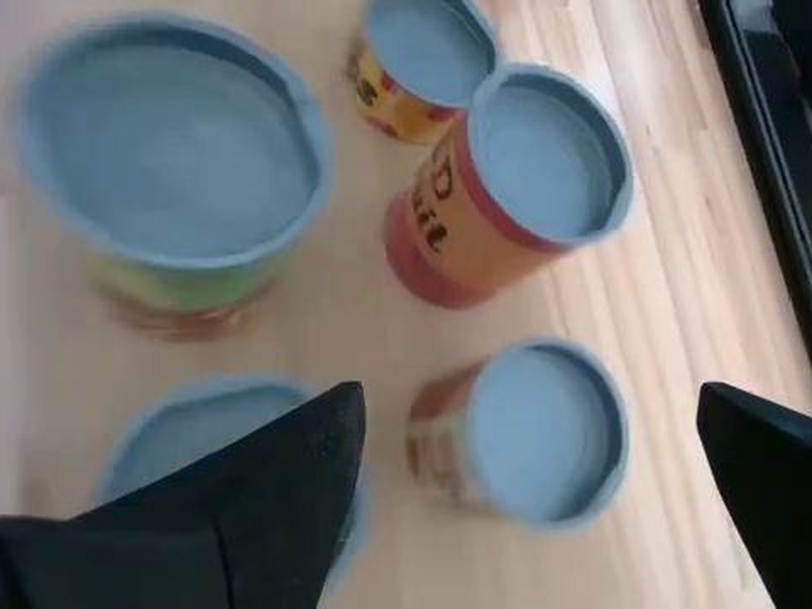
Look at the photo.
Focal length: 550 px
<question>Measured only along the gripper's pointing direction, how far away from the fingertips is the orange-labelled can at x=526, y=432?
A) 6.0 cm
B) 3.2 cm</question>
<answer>A) 6.0 cm</answer>
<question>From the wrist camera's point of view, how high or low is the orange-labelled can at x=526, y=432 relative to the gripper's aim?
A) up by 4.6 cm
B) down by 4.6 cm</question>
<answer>B) down by 4.6 cm</answer>
